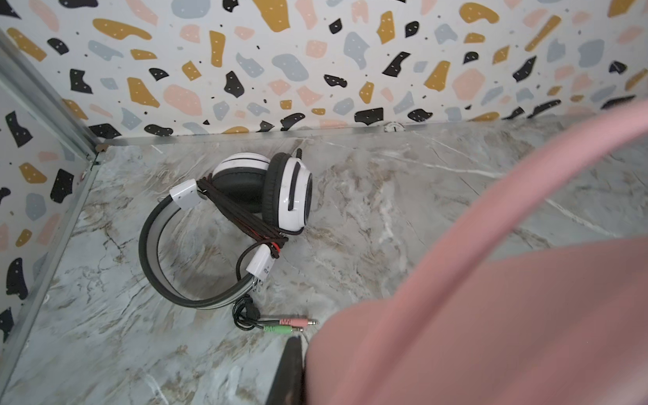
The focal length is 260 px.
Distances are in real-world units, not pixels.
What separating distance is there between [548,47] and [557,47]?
0.048ft

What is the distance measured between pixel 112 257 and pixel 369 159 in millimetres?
411

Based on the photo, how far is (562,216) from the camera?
1.362 feet

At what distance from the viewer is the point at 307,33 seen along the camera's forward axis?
382 millimetres

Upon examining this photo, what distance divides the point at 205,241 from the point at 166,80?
0.820 ft

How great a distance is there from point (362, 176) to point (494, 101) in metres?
0.31

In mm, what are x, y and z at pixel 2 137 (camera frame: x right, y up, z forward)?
(-448, 85, 349)

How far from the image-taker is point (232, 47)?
15.10 inches

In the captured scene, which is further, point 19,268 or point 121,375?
point 19,268

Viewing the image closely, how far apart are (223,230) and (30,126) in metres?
0.34

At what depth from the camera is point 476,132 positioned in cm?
50.1

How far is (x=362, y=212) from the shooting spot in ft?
1.33

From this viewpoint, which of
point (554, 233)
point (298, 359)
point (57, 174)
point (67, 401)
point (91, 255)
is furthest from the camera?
point (57, 174)

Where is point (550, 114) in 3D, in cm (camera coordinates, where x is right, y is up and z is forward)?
(46.0, 16.7, 55.5)

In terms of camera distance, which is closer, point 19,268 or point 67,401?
point 67,401

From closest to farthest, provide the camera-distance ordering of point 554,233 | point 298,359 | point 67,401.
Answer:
point 298,359 < point 67,401 < point 554,233

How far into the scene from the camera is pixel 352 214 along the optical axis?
403mm

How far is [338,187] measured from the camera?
427 millimetres

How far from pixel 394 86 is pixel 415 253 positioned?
27.6 cm

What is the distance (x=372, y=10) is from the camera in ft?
1.21

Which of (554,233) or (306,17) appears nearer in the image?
(306,17)

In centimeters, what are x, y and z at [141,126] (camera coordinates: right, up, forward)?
(-33.5, 13.1, 46.9)

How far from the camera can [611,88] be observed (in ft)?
1.71
